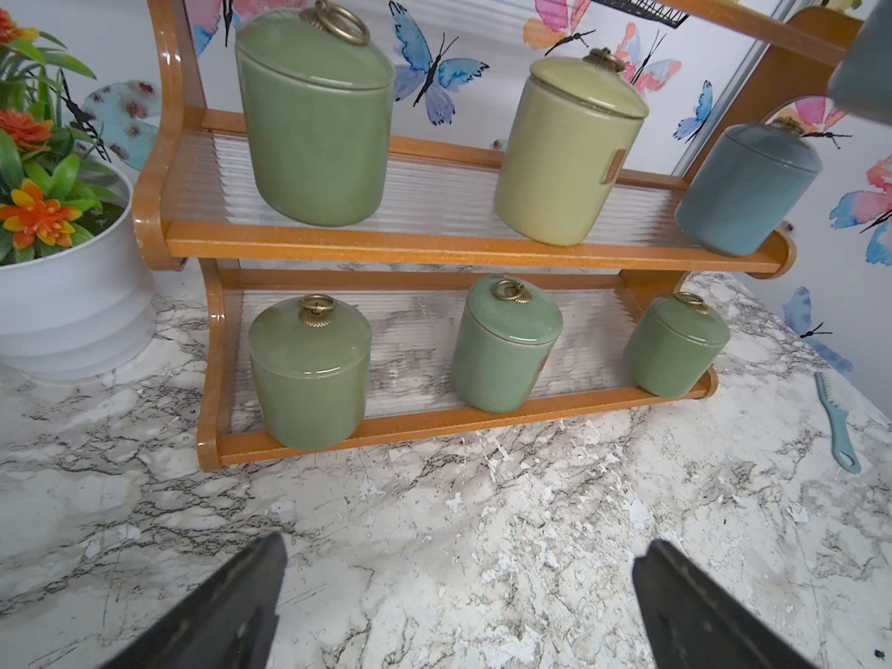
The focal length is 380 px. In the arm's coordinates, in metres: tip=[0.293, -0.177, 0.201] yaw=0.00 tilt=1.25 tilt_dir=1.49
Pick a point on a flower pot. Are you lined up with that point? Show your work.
Flower pot: pixel (59, 314)
Where the gripper would land if lowered vertically: (382, 655)
Error right in the picture: about -0.224 m
Error up in the picture: about 0.141 m
Picture right, in the arm's axes = (cos(yaw), sin(yaw)) = (cos(0.00), sin(0.00)) = (1.000, 0.000)
Picture up, in the arm's axes = (-sin(yaw), cos(yaw)) = (0.000, 1.000)
Move = error right * picture right + error up * picture up = -0.224 * (1.000, 0.000) + 0.141 * (0.000, 1.000) = (-0.224, 0.141) m
Target = tip + move = (0.293, -0.177) + (-0.224, 0.141) = (0.069, -0.036) m
Distance to move = sqrt((-0.224)^2 + 0.141^2) = 0.265 m
Lined up (within 0.02 m)? 0.265 >= 0.02, so no
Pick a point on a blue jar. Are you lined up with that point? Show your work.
Blue jar: pixel (761, 165)
Where the gripper would land if lowered vertically: (382, 655)
Error right in the picture: about 0.225 m
Error up in the picture: about 0.251 m
Picture right, in the arm's axes = (cos(yaw), sin(yaw)) = (cos(0.00), sin(0.00)) = (1.000, 0.000)
Picture up, in the arm's axes = (-sin(yaw), cos(yaw)) = (0.000, 1.000)
Move = error right * picture right + error up * picture up = 0.225 * (1.000, 0.000) + 0.251 * (0.000, 1.000) = (0.225, 0.251) m
Target = tip + move = (0.293, -0.177) + (0.225, 0.251) = (0.518, 0.074) m
Distance to move = sqrt(0.225^2 + 0.251^2) = 0.337 m
Lined up (within 0.02 m)? 0.337 >= 0.02, so no
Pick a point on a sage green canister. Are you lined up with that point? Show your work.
Sage green canister: pixel (312, 335)
Where the gripper would land if lowered vertically: (382, 655)
Error right in the picture: about -0.071 m
Error up in the picture: about 0.132 m
Picture right, in the arm's axes = (cos(yaw), sin(yaw)) = (cos(0.00), sin(0.00)) = (1.000, 0.000)
Picture up, in the arm's axes = (-sin(yaw), cos(yaw)) = (0.000, 1.000)
Move = error right * picture right + error up * picture up = -0.071 * (1.000, 0.000) + 0.132 * (0.000, 1.000) = (-0.071, 0.132) m
Target = tip + move = (0.293, -0.177) + (-0.071, 0.132) = (0.222, -0.045) m
Distance to move = sqrt((-0.071)^2 + 0.132^2) = 0.150 m
Lined up (within 0.02 m)? 0.150 >= 0.02, so no
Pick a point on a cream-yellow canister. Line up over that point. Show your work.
Cream-yellow canister: pixel (580, 117)
Where the gripper would land if lowered vertically: (382, 655)
Error right in the picture: about 0.061 m
Error up in the picture: about 0.203 m
Picture right, in the arm's axes = (cos(yaw), sin(yaw)) = (cos(0.00), sin(0.00)) = (1.000, 0.000)
Picture up, in the arm's axes = (-sin(yaw), cos(yaw)) = (0.000, 1.000)
Move = error right * picture right + error up * picture up = 0.061 * (1.000, 0.000) + 0.203 * (0.000, 1.000) = (0.061, 0.203) m
Target = tip + move = (0.293, -0.177) + (0.061, 0.203) = (0.354, 0.026) m
Distance to move = sqrt(0.061^2 + 0.203^2) = 0.212 m
Lined up to begin with (within 0.02 m)? 0.212 >= 0.02, so no
